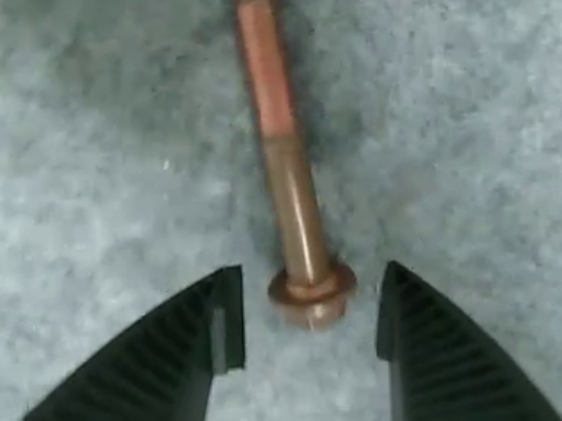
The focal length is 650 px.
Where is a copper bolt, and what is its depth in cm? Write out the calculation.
Location: (281, 155)
Endpoints: (276, 5), (318, 325)
Apparent size = √((318 − 276)² + (325 − 5)²) = 323 px
Actual size ≈ 7.1 cm
Distance from the camera = focal length × actual size ÷ apparent size = 650 × 7.1 ÷ 323 = 14.3 cm
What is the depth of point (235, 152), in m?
0.147
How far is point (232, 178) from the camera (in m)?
0.150
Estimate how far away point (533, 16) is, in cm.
13.7
